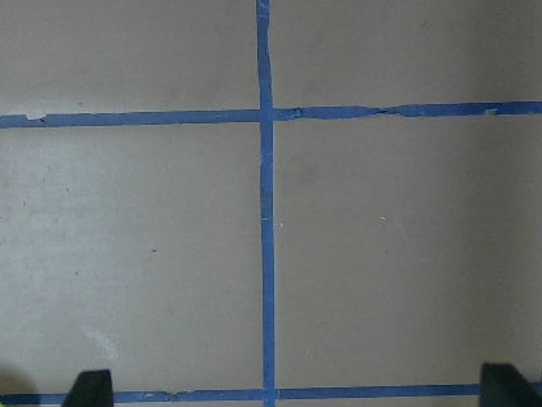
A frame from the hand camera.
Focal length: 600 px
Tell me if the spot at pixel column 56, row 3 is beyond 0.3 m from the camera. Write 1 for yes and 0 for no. 1
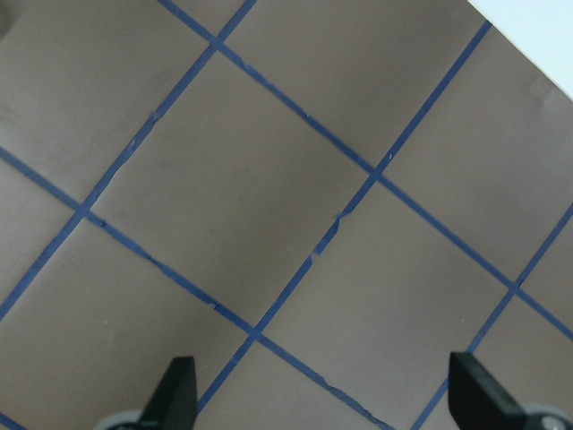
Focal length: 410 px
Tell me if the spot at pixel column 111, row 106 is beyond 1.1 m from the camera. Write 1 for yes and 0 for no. 0
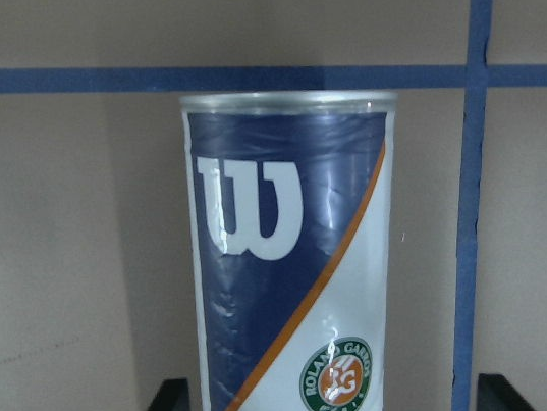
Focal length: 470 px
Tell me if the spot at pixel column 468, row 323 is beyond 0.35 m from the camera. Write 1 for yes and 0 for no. 0
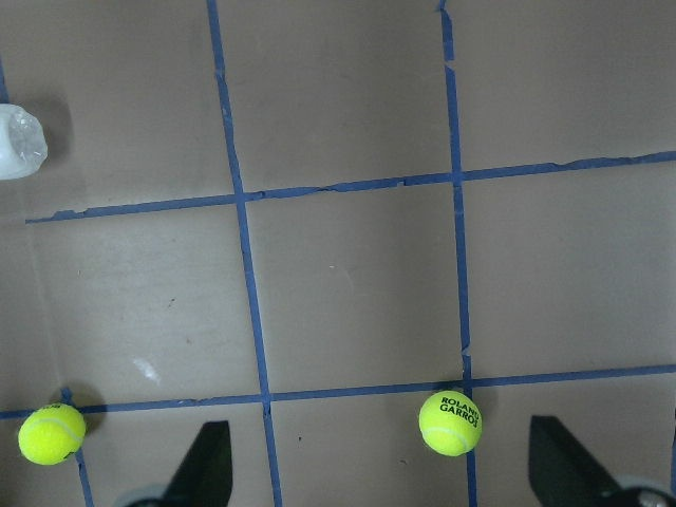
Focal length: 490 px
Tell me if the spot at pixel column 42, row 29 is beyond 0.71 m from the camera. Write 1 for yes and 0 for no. 0
